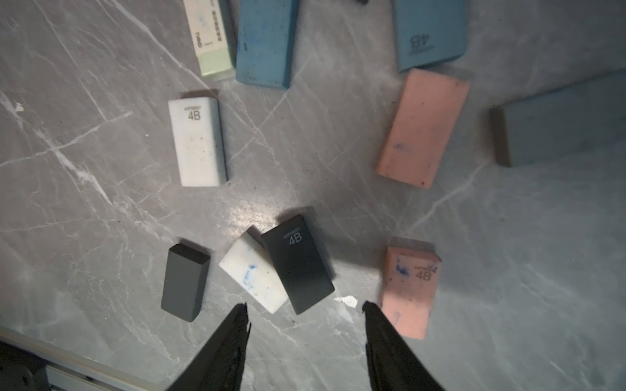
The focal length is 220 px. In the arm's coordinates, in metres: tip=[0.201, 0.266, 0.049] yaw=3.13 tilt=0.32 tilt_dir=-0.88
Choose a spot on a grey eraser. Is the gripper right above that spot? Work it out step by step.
Grey eraser: at (562, 129)
Where the gripper would land: (317, 280)
Offset right in the image ≈ 0.097 m
Offset up in the image ≈ 0.074 m
Image right, in the arm's axes = (cos(yaw), sin(yaw)) = (cos(3.13), sin(3.13)) = (-1.000, 0.012)
Image up, in the arm's axes = (-sin(yaw), cos(yaw)) = (-0.012, -1.000)
Move = offset right × image right + offset up × image up = 0.097 × (-1.000, 0.012) + 0.074 × (-0.012, -1.000) = (-0.098, -0.073) m
New position = tip + move = (0.201, 0.266) + (-0.098, -0.073) = (0.103, 0.193) m
Distance to move = √((-0.098)² + (-0.073)²) = 0.122 m
Lined up (within 0.02 m)? 0.122 ≥ 0.02, so no
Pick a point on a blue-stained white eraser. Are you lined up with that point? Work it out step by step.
Blue-stained white eraser: at (253, 275)
Where the gripper would land: (317, 280)
Offset right in the image ≈ -0.038 m
Offset up in the image ≈ -0.004 m
Image right, in the arm's axes = (cos(yaw), sin(yaw)) = (cos(3.13), sin(3.13)) = (-1.000, 0.012)
Image up, in the arm's axes = (-sin(yaw), cos(yaw)) = (-0.012, -1.000)
Move = offset right × image right + offset up × image up = -0.038 × (-1.000, 0.012) + (-0.004) × (-0.012, -1.000) = (0.038, 0.004) m
New position = tip + move = (0.201, 0.266) + (0.038, 0.004) = (0.239, 0.270) m
Distance to move = √(0.038² + 0.004²) = 0.038 m
Lined up (within 0.02 m)? 0.038 ≥ 0.02, so no
